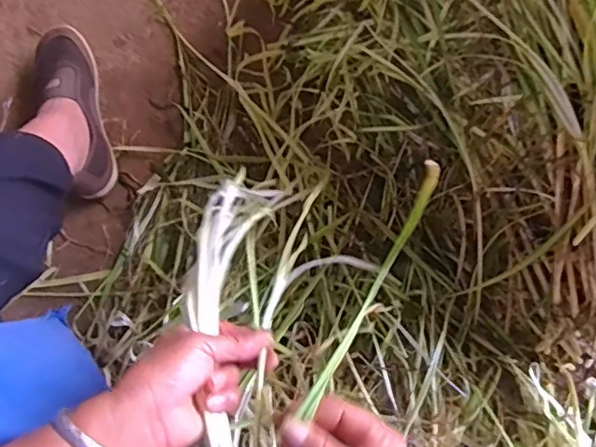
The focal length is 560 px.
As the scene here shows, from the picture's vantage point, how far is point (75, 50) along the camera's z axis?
0.75 m

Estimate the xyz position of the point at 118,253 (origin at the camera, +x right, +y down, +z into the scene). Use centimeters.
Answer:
(-23.5, 3.9, 73.8)

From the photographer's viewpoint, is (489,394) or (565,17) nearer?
(565,17)

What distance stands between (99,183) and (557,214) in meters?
0.54

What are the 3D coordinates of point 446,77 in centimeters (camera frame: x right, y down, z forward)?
(16.3, -16.1, 62.0)

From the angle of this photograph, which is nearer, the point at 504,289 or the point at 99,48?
the point at 504,289

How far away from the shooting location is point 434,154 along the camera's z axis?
691 millimetres

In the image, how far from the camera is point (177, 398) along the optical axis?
1.280ft

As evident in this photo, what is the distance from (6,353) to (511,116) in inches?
19.71

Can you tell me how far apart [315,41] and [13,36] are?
1.472 ft

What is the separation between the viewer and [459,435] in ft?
2.12

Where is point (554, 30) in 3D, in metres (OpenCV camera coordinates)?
(0.230, -0.173, 0.506)

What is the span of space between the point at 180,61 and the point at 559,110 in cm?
53.0

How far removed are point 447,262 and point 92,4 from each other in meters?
0.65

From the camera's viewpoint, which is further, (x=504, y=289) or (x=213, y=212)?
(x=504, y=289)

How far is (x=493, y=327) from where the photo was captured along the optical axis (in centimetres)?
68.6

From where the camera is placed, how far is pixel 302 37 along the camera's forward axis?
31.77 inches

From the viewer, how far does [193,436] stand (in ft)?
1.33

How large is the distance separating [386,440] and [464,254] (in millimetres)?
347

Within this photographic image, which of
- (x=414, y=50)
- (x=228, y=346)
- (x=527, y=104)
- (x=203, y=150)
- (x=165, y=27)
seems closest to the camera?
(x=228, y=346)

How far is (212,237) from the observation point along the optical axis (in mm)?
529

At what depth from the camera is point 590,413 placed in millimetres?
687

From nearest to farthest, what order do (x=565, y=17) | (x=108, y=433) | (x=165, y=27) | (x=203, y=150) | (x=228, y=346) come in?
(x=108, y=433) < (x=228, y=346) < (x=565, y=17) < (x=203, y=150) < (x=165, y=27)
